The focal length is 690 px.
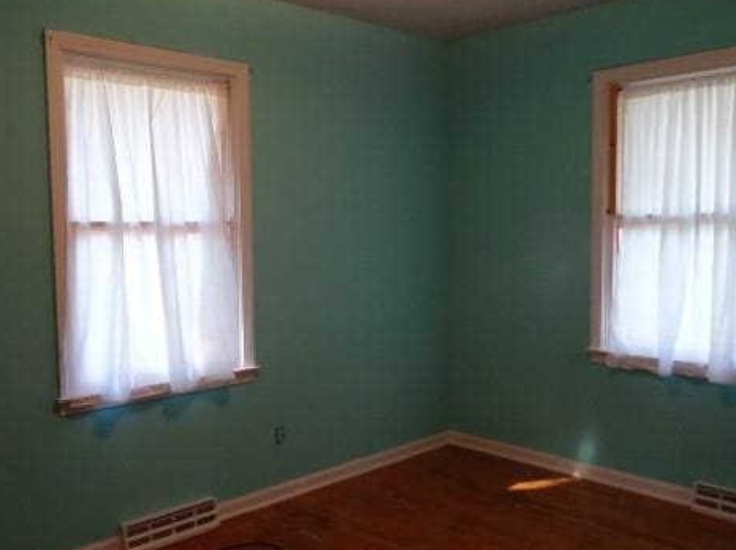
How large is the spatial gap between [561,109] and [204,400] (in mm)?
2647

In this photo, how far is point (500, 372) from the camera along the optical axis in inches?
180

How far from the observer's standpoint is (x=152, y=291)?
3205 millimetres

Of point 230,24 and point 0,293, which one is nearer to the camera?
point 0,293

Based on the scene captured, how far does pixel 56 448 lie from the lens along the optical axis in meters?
2.94

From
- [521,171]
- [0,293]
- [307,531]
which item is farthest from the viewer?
[521,171]

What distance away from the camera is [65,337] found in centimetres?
292

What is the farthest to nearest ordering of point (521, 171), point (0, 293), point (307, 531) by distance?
1. point (521, 171)
2. point (307, 531)
3. point (0, 293)

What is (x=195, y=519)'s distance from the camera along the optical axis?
3385 mm

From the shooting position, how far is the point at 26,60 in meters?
2.81

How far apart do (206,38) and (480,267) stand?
228 centimetres

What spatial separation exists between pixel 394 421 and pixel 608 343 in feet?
4.56

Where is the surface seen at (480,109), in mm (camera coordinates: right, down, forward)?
(729, -1080, 4604)

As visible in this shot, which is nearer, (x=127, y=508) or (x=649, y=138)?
(x=127, y=508)

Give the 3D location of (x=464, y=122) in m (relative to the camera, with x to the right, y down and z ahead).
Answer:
(0.64, -1.02, 4.70)

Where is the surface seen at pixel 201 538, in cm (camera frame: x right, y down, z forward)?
(-82, 129, 334)

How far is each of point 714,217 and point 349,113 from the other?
203 cm

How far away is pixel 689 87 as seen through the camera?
3666 mm

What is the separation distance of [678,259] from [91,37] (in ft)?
10.0

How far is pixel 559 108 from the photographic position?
420cm

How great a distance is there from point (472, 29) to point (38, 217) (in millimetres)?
2927

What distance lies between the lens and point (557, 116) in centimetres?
421
